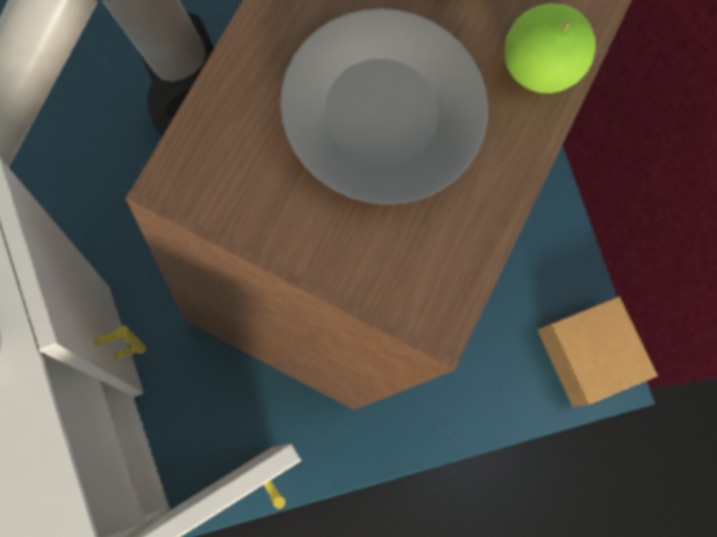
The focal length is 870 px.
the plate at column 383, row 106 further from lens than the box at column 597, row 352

nope

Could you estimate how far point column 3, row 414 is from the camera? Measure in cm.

~61.0 cm

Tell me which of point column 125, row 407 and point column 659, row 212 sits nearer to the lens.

point column 125, row 407

